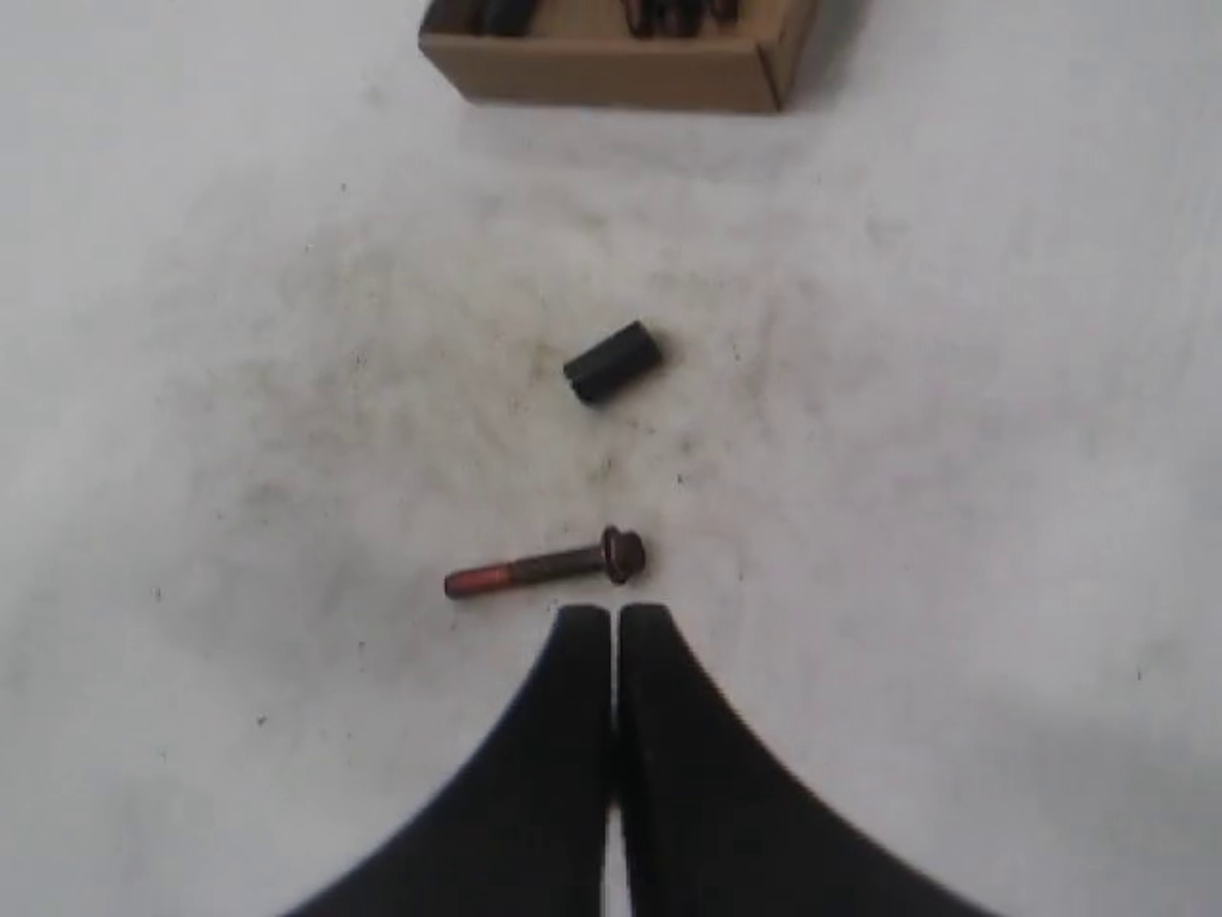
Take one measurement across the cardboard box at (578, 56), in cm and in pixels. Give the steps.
True size ≈ 15.5 cm
Endpoints: (426, 56), (797, 56)
Size in the image = 797 - 426 = 371 px
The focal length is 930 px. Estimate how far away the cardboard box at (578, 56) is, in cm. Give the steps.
Distance = focal length * true size / size in the image = 930 * 15.5 / 371 = 38.9 cm
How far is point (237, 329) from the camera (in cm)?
42.0
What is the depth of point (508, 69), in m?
0.391
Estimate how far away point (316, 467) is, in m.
0.379
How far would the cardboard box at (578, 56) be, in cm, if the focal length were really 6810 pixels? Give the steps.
Distance = focal length * true size / size in the image = 6810 * 15.5 / 371 = 284.5 cm
